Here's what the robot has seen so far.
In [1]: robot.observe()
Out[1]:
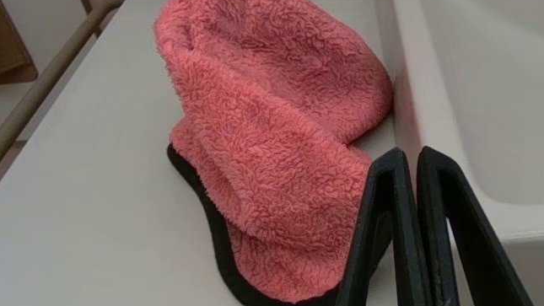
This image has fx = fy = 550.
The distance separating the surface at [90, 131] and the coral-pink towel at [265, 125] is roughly 0.182 m.
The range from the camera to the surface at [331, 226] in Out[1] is 0.204 m.
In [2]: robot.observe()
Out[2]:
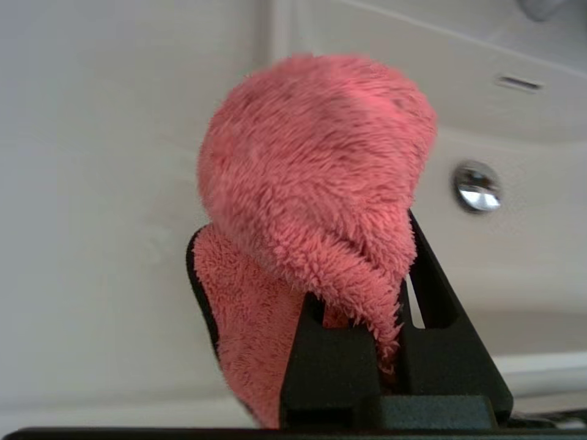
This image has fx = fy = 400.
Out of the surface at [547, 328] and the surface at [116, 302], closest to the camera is the surface at [116, 302].
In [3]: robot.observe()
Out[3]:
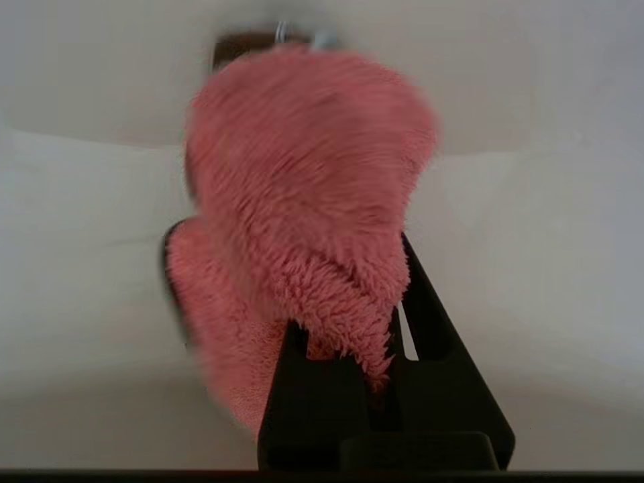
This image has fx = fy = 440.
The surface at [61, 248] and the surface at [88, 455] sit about 0.106 m from each other.
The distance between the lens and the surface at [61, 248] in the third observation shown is 0.224 m.
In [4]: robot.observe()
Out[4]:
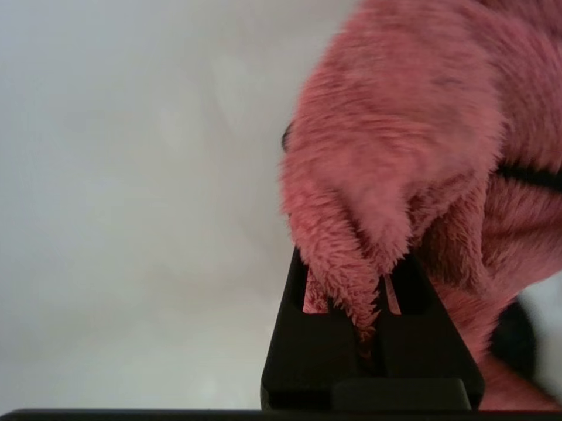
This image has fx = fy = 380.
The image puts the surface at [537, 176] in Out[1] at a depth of 0.305 m.
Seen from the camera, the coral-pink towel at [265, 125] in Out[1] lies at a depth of 0.199 m.
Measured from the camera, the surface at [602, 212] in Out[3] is 0.242 m away.
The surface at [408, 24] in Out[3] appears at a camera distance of 0.239 m.
